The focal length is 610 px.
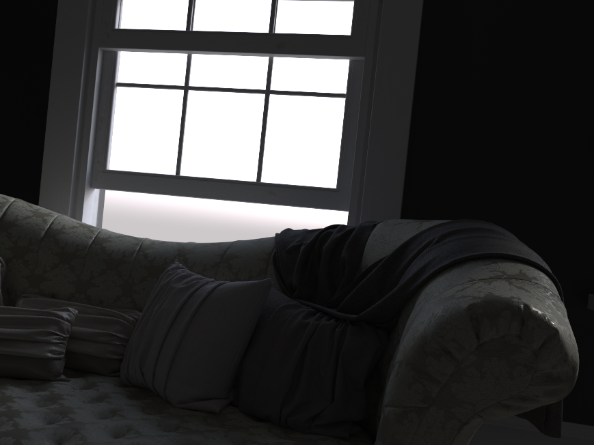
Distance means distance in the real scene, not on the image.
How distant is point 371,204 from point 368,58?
683 mm

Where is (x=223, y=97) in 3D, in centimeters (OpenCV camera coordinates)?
(-37, -63, 307)

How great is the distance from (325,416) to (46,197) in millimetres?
2059

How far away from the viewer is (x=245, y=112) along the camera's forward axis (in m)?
3.05

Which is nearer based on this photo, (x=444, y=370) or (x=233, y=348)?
(x=444, y=370)

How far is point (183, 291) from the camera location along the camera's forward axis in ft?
6.79

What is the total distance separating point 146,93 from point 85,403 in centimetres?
181

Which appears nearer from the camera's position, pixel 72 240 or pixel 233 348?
pixel 233 348

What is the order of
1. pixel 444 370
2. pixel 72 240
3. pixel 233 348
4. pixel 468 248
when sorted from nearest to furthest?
1. pixel 444 370
2. pixel 468 248
3. pixel 233 348
4. pixel 72 240

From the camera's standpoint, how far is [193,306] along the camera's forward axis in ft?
6.53

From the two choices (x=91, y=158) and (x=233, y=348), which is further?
(x=91, y=158)

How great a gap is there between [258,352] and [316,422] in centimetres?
30

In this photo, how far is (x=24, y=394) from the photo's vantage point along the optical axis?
1835 millimetres

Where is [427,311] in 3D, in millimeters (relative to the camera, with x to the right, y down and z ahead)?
(292, 200, 1360)

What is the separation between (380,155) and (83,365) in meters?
1.56

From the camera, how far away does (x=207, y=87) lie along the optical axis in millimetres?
3086

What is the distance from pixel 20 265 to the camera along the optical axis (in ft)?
8.10

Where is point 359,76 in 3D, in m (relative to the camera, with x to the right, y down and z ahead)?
(0.30, -0.69, 2.92)

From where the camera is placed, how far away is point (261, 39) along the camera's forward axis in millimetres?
2966

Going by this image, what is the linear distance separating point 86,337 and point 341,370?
0.99 m

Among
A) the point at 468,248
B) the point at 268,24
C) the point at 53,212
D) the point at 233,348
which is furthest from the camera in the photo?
the point at 268,24

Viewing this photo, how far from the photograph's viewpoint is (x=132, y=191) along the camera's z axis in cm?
311

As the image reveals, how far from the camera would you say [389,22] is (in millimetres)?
2825
